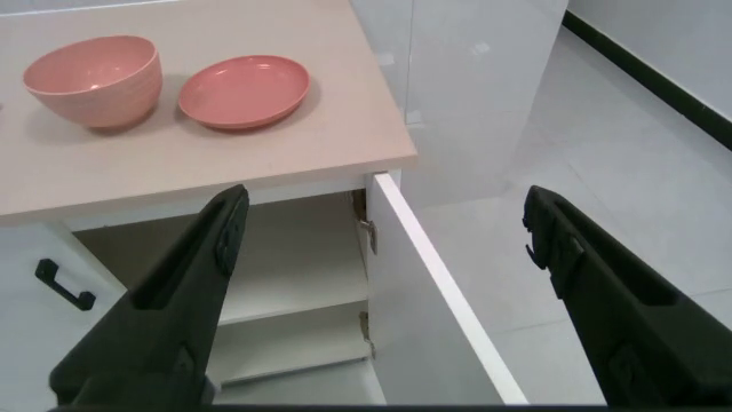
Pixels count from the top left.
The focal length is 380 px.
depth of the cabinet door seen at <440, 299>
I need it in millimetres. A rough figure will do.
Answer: about 344 millimeters
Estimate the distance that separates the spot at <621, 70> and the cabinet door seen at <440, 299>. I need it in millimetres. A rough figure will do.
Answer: about 2076 millimeters
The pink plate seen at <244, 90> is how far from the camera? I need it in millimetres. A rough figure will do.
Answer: about 514 millimeters
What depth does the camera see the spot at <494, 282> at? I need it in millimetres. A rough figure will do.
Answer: about 1164 millimeters
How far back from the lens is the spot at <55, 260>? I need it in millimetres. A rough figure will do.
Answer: about 458 millimeters
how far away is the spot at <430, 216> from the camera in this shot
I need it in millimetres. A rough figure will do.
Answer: about 1329 millimeters
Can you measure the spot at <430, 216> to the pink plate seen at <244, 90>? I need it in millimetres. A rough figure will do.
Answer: about 931 millimeters
